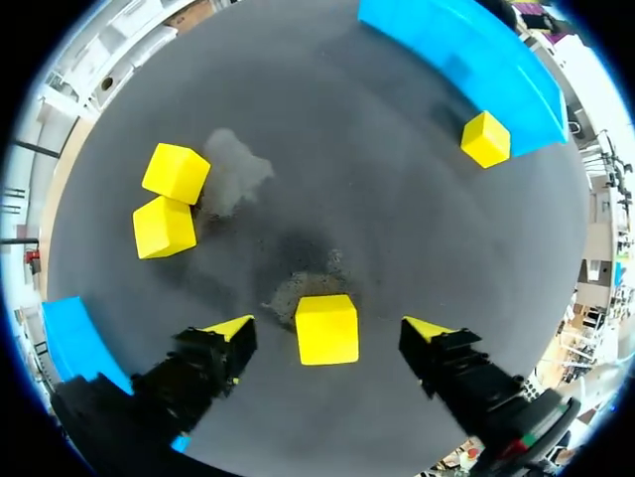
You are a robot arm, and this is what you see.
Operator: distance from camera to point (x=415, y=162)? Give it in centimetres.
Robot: 12.8 centimetres.
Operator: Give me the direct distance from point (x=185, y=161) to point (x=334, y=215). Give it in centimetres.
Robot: 9.5 centimetres.
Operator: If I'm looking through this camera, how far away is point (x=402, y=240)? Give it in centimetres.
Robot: 12.7 centimetres.
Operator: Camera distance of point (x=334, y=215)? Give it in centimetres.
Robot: 12.4 centimetres.
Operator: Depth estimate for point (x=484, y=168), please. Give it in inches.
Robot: 5.2 inches.
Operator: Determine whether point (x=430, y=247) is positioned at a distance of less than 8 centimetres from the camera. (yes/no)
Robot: No.
